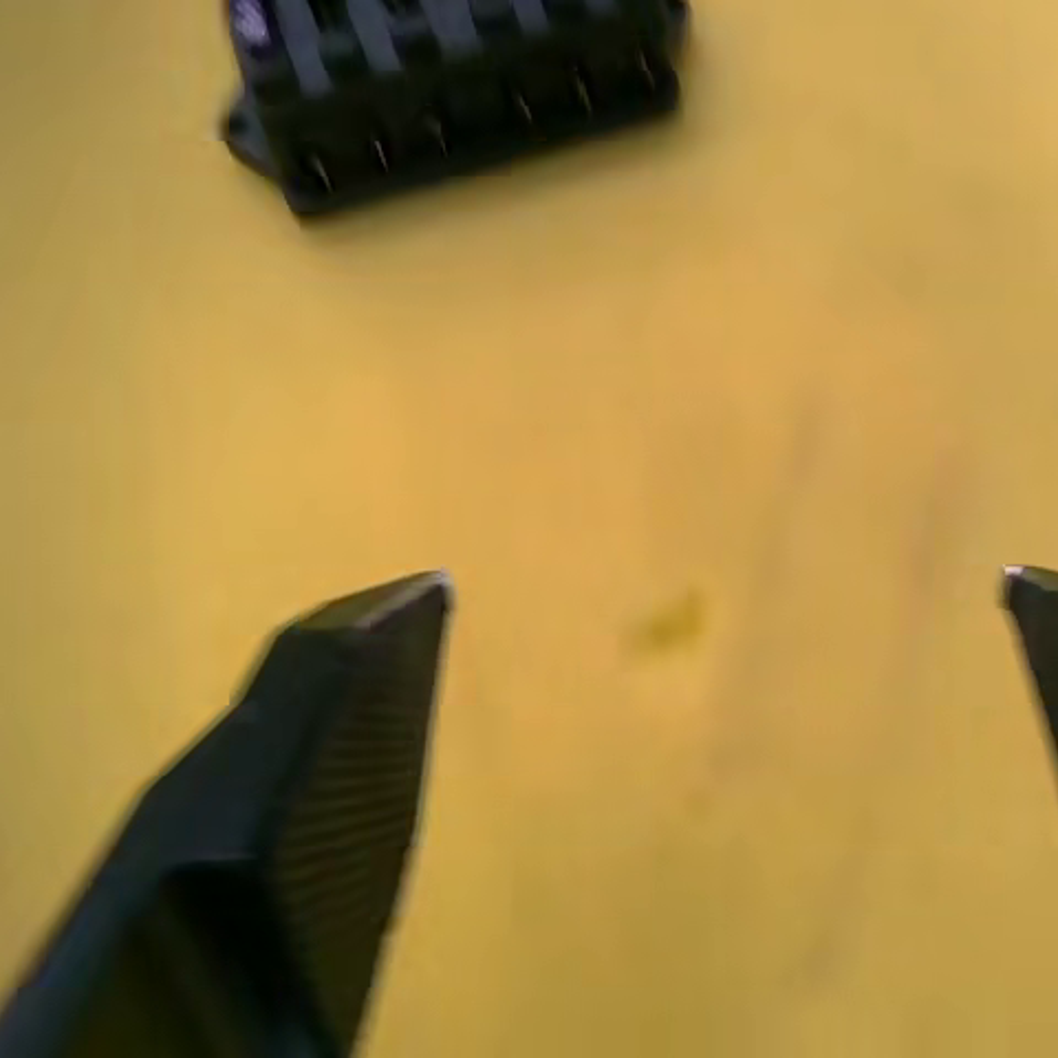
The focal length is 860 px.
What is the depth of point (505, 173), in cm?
20.4
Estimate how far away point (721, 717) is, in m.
0.16
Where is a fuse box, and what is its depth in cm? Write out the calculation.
Position in the image: (450, 78)
Edge pixels: (228, 109), (675, 109)
Size in the image = 675 - 228 = 447 px
Actual size: about 10.4 cm
Distance = focal length * actual size / size in the image = 860 * 10.4 / 447 = 20.0 cm
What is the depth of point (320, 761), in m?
0.06
